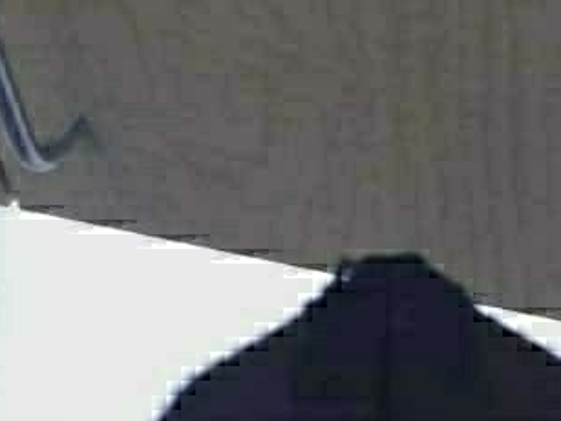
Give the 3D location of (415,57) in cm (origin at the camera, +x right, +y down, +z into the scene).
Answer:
(3.5, -4.0, 30.7)

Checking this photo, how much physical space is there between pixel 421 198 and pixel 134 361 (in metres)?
0.53

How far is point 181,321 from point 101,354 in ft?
0.20

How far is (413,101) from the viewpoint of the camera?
31.7 cm

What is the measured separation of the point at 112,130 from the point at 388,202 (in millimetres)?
91

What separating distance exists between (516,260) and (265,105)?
0.09 m

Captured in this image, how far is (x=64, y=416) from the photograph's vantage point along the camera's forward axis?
2.666ft

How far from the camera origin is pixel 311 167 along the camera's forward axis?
13.80 inches

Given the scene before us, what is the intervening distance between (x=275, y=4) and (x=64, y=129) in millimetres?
99

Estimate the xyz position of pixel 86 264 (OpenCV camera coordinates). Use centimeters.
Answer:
(-14.6, 4.1, 91.8)

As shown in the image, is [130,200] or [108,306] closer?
[130,200]

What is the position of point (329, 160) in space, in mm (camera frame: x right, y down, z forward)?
(14, -15, 345)

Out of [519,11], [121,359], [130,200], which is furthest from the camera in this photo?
[121,359]

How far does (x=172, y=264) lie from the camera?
2.966 feet

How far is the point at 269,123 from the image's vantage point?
34.5 centimetres

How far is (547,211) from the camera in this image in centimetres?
32.4

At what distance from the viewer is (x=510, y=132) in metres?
0.31

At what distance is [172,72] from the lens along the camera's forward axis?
0.35 metres

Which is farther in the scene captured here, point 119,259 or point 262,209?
point 119,259

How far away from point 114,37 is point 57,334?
554mm

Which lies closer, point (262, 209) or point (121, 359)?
point (262, 209)

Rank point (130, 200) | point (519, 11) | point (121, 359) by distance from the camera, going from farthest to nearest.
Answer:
point (121, 359) > point (130, 200) > point (519, 11)

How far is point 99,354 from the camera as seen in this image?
0.85 metres
